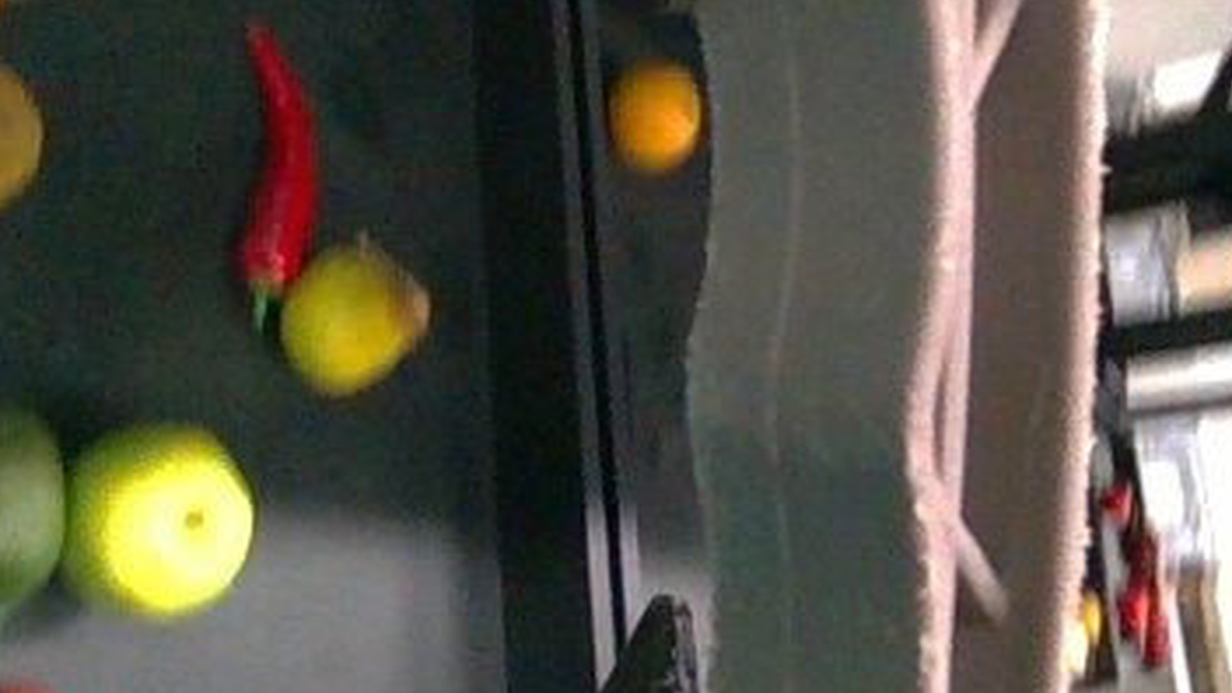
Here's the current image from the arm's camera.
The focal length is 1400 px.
1. Using the camera axes x right, y down, z forward, what are the x, y, z coordinates of the green apple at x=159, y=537 in millimetres?
[-195, 77, 571]
2. Where in 3D space is the lemon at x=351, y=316, relative to the camera? Use the camera axes x right, y down, z forward and give the answer in millimetres.
[-153, -18, 756]
3. In the camera's frame, with x right, y down, z forward, what is the (x, y, z) position of the red chilli in millimetres?
[-187, -54, 726]
